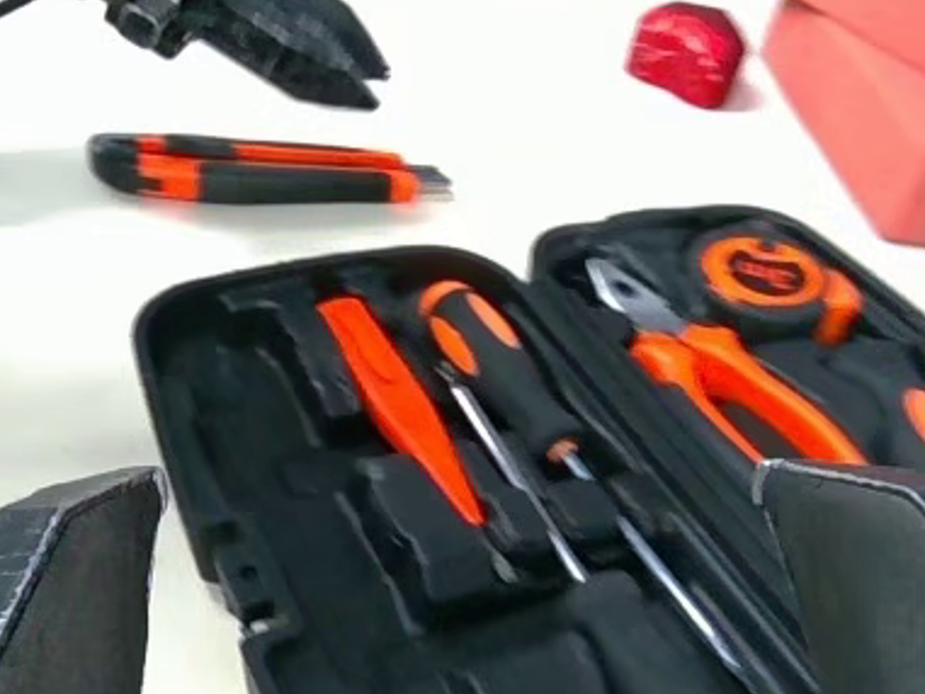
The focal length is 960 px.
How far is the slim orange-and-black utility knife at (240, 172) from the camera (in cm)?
42.2
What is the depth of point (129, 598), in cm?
8.8
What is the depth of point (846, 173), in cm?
49.1
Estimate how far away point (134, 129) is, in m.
0.438
